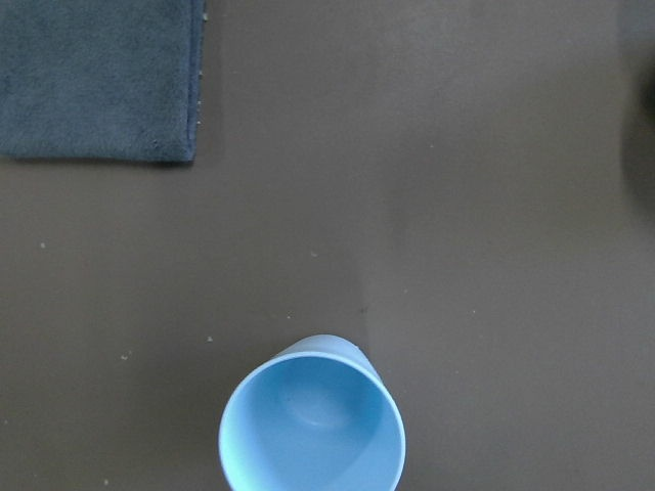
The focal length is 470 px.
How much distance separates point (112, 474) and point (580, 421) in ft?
0.911

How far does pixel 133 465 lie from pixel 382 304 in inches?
7.05

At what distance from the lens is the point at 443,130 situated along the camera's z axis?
0.888 feet

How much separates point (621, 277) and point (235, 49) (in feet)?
0.842

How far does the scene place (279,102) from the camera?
0.276 metres

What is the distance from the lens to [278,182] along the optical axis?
27.7 centimetres

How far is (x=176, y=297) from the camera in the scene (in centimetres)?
28.2

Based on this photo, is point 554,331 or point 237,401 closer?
point 237,401

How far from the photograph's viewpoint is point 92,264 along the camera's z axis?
0.934 ft

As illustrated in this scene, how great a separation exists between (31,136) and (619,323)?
0.352 meters

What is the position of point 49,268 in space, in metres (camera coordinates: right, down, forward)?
(-0.169, 0.015, 0.286)

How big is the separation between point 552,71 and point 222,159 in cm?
19.5

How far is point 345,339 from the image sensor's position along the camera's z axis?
0.276 m

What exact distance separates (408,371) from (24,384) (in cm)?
23.4

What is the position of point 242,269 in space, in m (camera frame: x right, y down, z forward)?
(-0.051, 0.015, 0.279)

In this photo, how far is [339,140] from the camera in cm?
27.5

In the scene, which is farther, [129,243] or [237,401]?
[129,243]

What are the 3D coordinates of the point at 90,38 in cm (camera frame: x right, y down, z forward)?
(-13.8, -11.9, 27.3)

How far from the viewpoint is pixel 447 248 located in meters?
0.272

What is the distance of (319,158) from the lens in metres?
0.275

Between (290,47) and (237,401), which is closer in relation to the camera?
(237,401)
